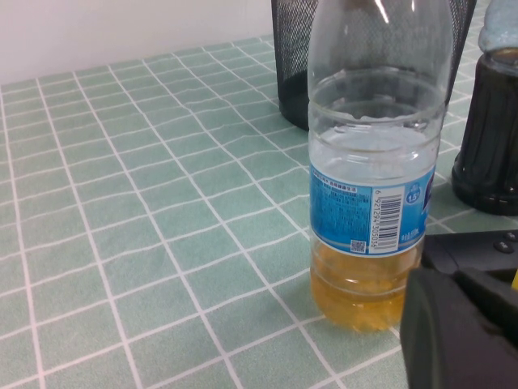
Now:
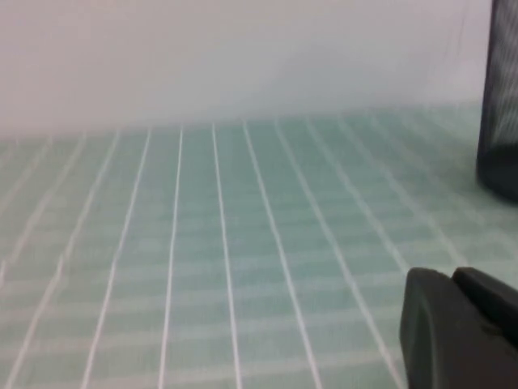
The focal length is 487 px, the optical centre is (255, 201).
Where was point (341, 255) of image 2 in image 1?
[153, 218]
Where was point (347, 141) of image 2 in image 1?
[154, 93]
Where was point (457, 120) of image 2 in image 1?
[260, 56]
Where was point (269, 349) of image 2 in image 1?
[76, 343]
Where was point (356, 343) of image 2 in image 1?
[171, 308]
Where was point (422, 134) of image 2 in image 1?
[228, 74]
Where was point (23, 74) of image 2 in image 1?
out of view
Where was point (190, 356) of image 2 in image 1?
out of view
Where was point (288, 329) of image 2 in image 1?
[98, 314]
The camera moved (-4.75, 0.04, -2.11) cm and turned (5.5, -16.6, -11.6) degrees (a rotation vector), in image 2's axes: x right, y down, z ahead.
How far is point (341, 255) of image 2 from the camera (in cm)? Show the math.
Same point in image 1: (153, 218)
Lens distortion: small
With the camera's turn undone = (153, 218) rotated by (-5.5, 16.6, 11.6) degrees = (289, 258)
Shift in x = 289 - 341 = -52 px
Pixels from centre = 289 - 255 = 34 px
Depth = (focal length * move right - pixels from centre * move ahead) / shift = (487 * (-4.75) - 34 * (-2.11)) / (-52) = (-2313.25 - (-71.74)) / (-52) = -2241.51 / (-52) = 43.1 cm
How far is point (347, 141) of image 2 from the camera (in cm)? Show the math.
Same point in image 1: (154, 93)
Lens distortion: small
With the camera's turn undone = (154, 93) rotated by (-5.5, 16.6, 11.6) degrees = (315, 139)
Shift in x = 315 - 347 = -32 px
Pixels from centre = 315 - 255 = 60 px
Depth = (focal length * move right - pixels from centre * move ahead) / shift = (487 * (-4.75) - 60 * (-2.11)) / (-32) = (-2313.25 - (-126.6)) / (-32) = -2186.65 / (-32) = 68.3 cm
